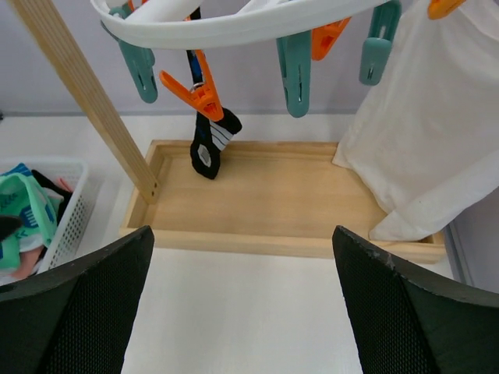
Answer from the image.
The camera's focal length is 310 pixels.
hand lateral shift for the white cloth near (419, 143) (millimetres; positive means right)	263
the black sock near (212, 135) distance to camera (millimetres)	542
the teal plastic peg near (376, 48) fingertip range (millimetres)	137
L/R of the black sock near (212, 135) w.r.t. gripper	left
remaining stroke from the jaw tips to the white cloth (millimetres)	268
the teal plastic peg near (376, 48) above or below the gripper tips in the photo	above
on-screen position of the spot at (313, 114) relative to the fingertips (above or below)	above
